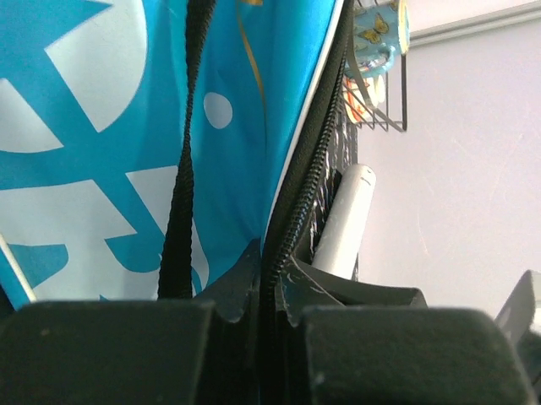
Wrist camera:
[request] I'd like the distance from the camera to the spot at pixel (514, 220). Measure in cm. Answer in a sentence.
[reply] The distance between the lens and the spot at pixel (514, 220) is 69.2 centimetres.
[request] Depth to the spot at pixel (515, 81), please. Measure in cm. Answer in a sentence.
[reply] From the lens, the spot at pixel (515, 81) is about 69.5 centimetres away.
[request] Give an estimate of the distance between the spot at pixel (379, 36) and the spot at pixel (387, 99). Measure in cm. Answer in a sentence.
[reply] The 3D distance between the spot at pixel (379, 36) and the spot at pixel (387, 99) comes to 30.1 centimetres.
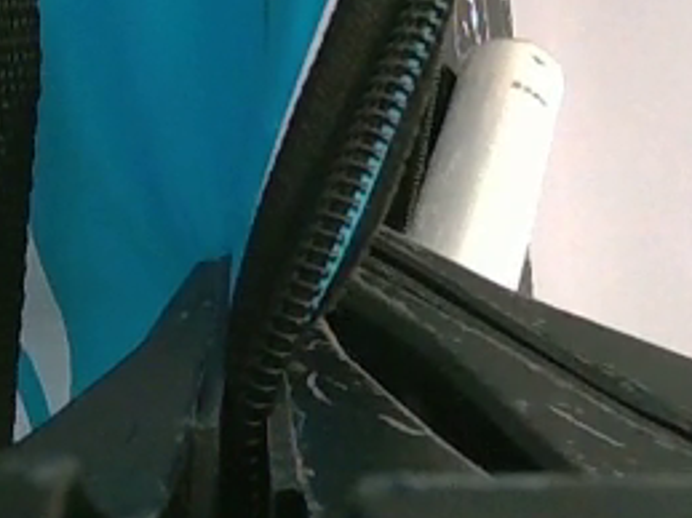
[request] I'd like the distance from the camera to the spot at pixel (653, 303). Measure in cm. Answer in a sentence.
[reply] The distance between the lens and the spot at pixel (653, 303) is 82.5 centimetres.
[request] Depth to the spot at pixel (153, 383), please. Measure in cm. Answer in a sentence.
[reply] From the lens, the spot at pixel (153, 383) is about 9.8 centimetres away.
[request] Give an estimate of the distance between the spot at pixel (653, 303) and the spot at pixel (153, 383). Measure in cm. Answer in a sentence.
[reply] The 3D distance between the spot at pixel (653, 303) and the spot at pixel (153, 383) comes to 77.0 centimetres.
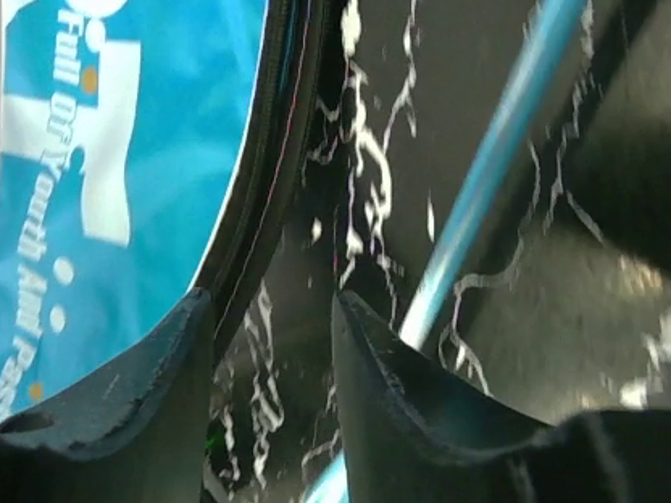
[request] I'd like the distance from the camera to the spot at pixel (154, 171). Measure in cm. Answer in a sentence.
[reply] The distance between the lens and the spot at pixel (154, 171) is 23.8 centimetres.
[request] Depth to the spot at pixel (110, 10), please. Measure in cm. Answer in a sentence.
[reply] From the lens, the spot at pixel (110, 10) is about 23.8 centimetres away.
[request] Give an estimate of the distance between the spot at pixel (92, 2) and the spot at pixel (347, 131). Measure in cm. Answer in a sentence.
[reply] The 3D distance between the spot at pixel (92, 2) and the spot at pixel (347, 131) comes to 12.6 centimetres.
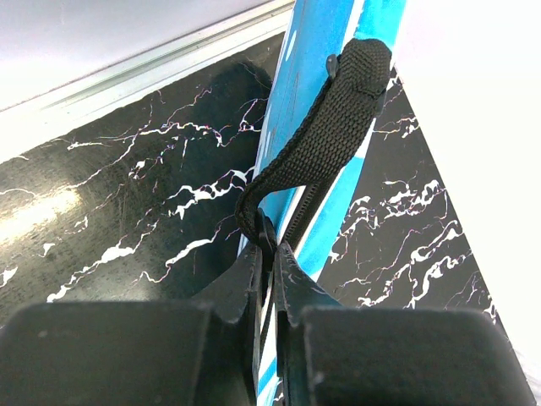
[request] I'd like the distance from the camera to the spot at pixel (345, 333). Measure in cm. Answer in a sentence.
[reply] The distance between the lens and the spot at pixel (345, 333) is 3.3 centimetres.
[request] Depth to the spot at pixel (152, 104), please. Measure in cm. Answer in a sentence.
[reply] From the lens, the spot at pixel (152, 104) is about 31.2 centimetres away.
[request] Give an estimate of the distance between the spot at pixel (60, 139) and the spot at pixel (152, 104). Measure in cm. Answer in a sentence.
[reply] The 3D distance between the spot at pixel (60, 139) and the spot at pixel (152, 104) comes to 8.5 centimetres.
